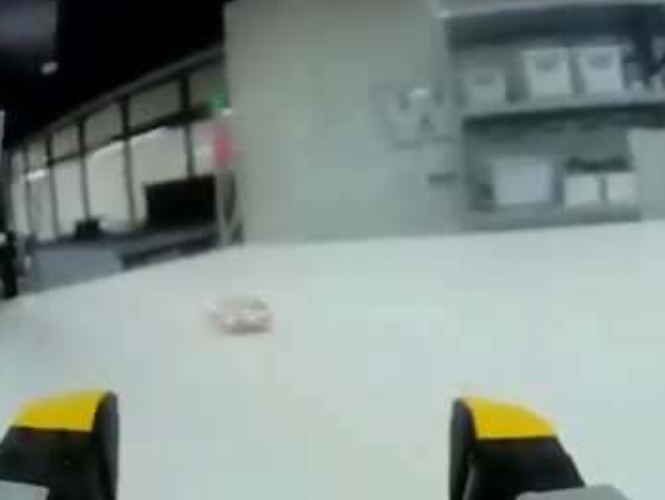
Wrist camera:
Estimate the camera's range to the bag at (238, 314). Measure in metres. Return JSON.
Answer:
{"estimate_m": 0.455}
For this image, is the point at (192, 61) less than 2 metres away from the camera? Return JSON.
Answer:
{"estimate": false}
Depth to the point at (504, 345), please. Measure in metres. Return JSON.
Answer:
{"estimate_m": 0.338}
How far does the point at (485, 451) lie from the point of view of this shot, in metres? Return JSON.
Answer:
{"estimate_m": 0.090}
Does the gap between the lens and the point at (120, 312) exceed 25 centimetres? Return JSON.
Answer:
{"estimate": true}
